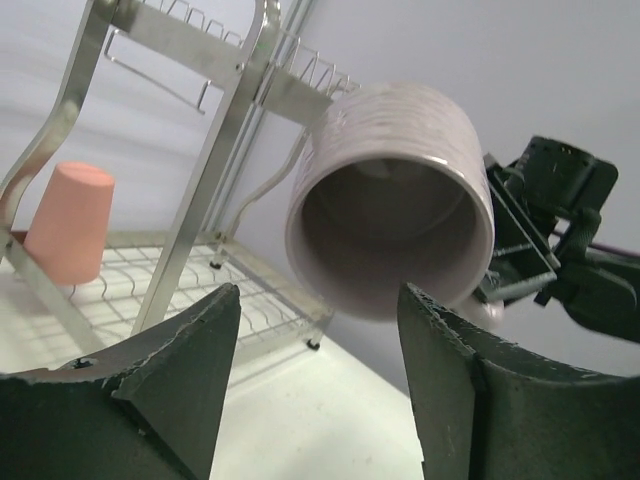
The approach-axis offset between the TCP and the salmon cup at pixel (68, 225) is twenty-one centimetres.
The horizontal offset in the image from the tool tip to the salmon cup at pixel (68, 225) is twenty-eight centimetres to the left.
